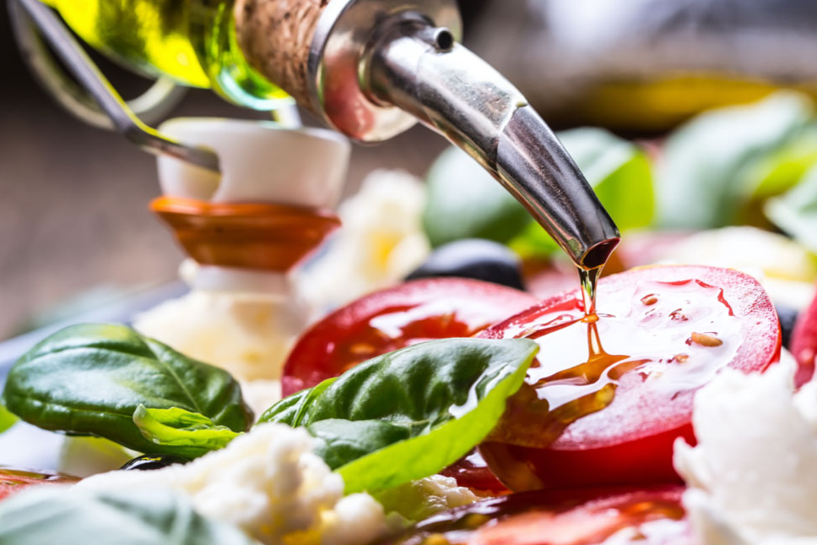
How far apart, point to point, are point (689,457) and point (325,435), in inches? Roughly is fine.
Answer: About 2 inches
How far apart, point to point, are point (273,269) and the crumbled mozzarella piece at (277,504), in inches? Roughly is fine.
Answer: About 5 inches
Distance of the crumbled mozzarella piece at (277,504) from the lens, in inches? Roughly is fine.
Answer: About 10 inches
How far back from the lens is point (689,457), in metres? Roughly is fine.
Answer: About 0.25 metres
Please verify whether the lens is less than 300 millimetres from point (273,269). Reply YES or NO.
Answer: NO
